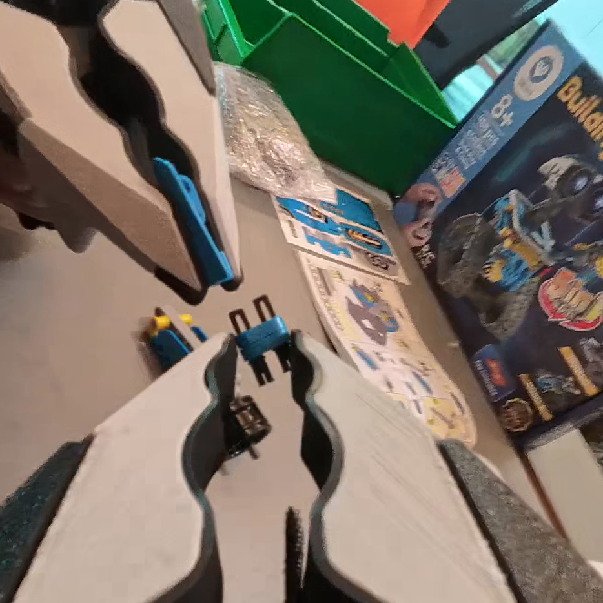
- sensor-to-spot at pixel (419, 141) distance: 63.1 centimetres
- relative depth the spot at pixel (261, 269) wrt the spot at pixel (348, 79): -14.0 centimetres
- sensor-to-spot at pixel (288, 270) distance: 42.9 centimetres
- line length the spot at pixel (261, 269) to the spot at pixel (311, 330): 6.0 centimetres
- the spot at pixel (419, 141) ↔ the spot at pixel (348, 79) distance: 12.8 centimetres
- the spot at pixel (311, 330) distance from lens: 39.5 centimetres
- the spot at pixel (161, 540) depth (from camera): 6.9 centimetres
